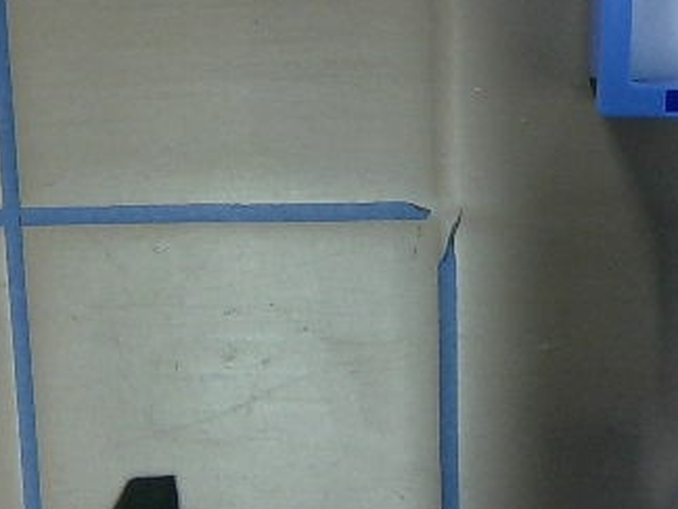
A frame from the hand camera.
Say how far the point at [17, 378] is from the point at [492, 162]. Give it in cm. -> My estimate is 29.3 centimeters.
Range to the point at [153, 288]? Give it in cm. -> Around 54.0 centimeters.
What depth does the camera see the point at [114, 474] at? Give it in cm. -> The depth is 56.4 centimeters.
